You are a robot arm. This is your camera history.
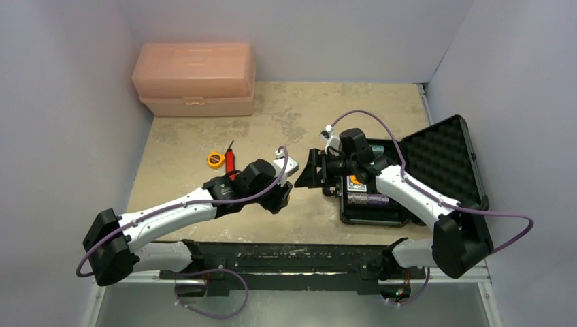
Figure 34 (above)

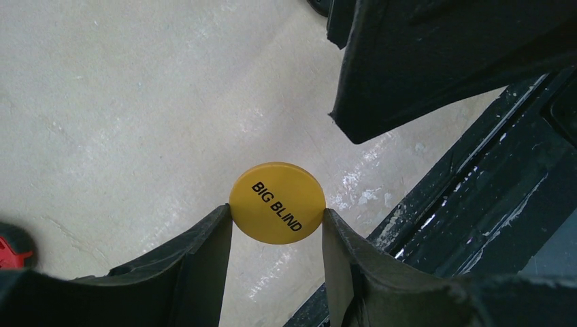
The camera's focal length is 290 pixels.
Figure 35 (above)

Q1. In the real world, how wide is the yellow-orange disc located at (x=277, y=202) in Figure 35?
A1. 4.7 cm

